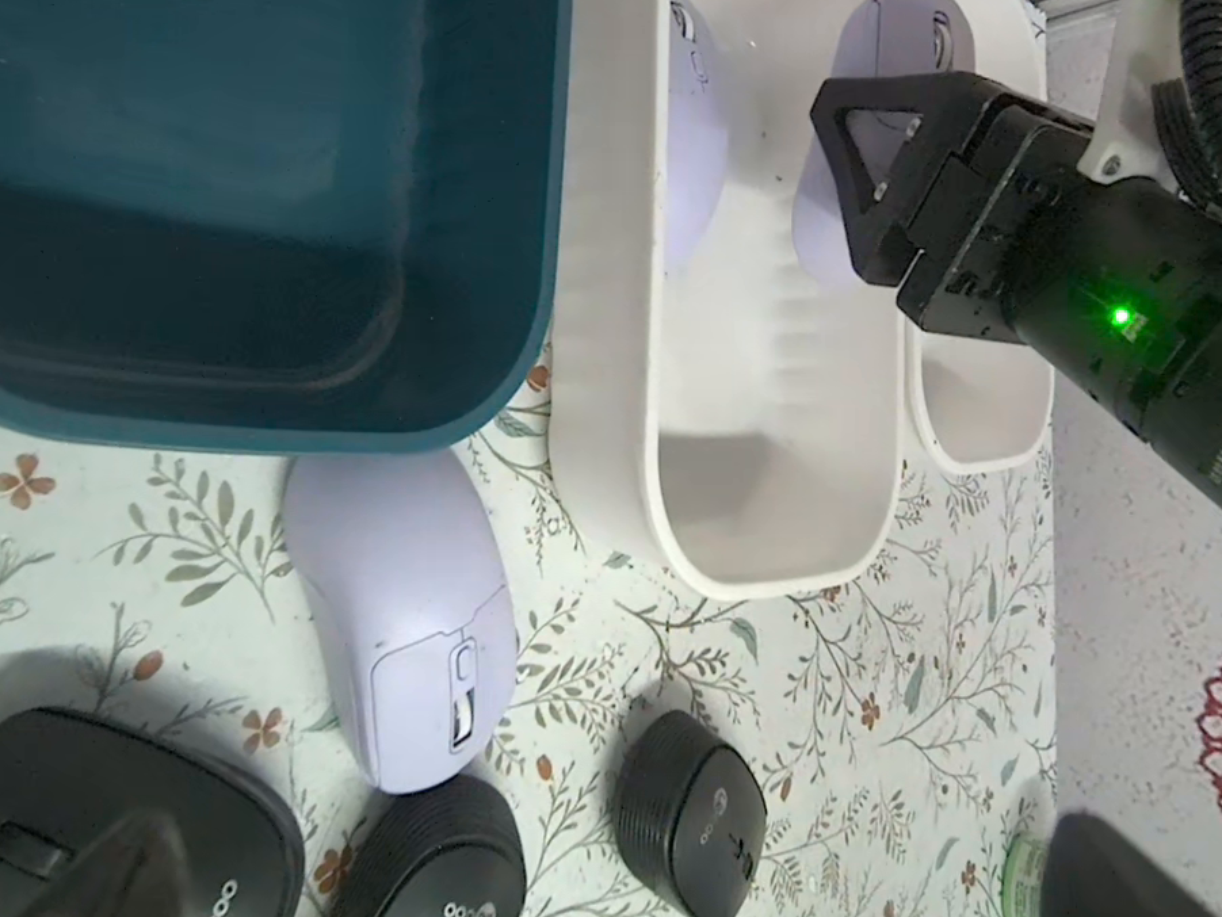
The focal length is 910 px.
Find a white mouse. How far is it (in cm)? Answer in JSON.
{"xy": [385, 526], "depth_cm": 26.2}
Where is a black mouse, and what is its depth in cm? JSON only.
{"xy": [431, 898], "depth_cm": 26.7}
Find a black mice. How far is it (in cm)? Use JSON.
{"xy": [692, 813], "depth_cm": 34.8}
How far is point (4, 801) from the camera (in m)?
0.204
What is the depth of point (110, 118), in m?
0.244
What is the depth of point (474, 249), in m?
0.293
